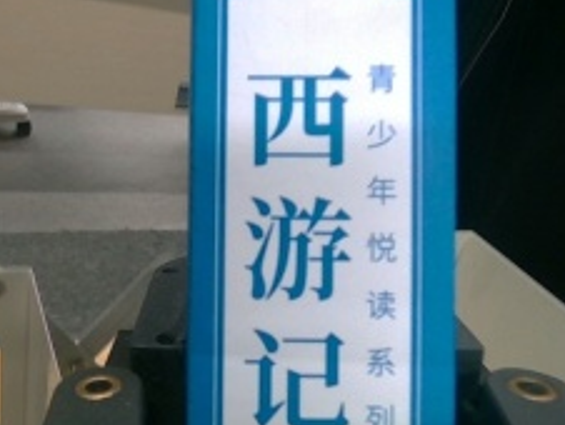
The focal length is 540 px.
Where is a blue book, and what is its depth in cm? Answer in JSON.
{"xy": [323, 78], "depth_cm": 6.9}
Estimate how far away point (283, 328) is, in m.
0.069
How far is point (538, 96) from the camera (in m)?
1.280
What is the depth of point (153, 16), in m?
1.257
